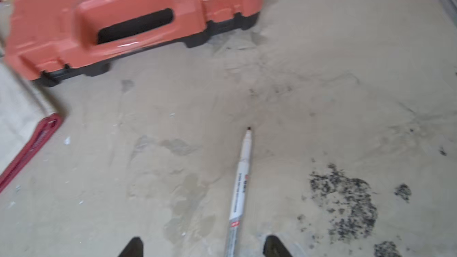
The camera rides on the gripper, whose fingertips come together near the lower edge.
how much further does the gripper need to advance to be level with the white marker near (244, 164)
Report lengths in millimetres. 107 millimetres in the pointing direction.
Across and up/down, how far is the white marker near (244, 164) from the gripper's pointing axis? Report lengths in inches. Move the gripper 1.5 inches to the right and 1.5 inches down.
